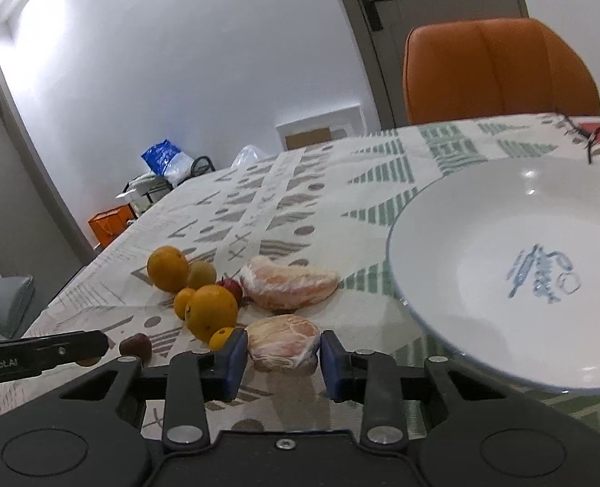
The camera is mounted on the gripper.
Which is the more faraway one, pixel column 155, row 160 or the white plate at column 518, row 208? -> pixel column 155, row 160
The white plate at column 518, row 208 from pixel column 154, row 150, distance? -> 192.8 cm
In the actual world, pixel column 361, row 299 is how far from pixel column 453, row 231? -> 7.9 cm
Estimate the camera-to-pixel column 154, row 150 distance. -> 178.5 cm
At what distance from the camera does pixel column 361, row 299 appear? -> 21.2 cm
